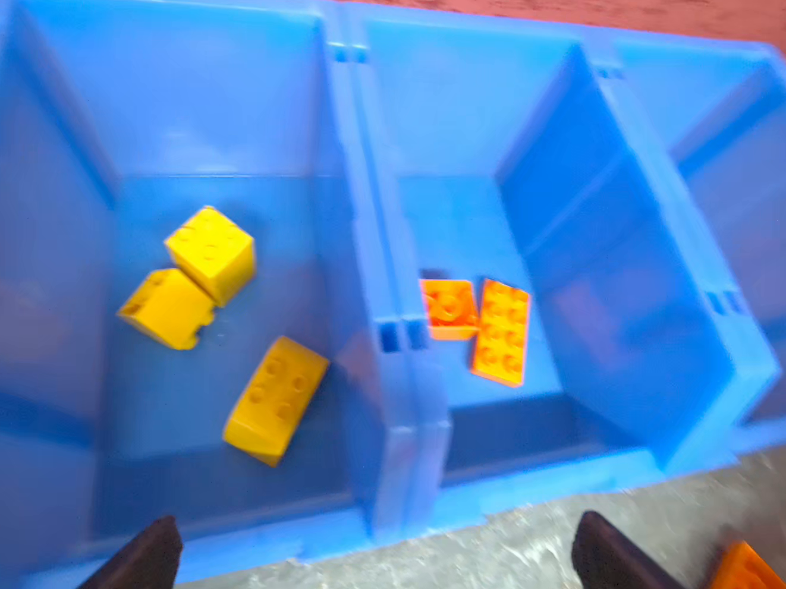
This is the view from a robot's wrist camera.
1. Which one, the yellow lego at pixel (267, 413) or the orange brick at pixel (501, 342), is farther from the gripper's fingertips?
orange brick
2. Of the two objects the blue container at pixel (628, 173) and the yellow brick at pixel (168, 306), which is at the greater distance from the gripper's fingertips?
blue container
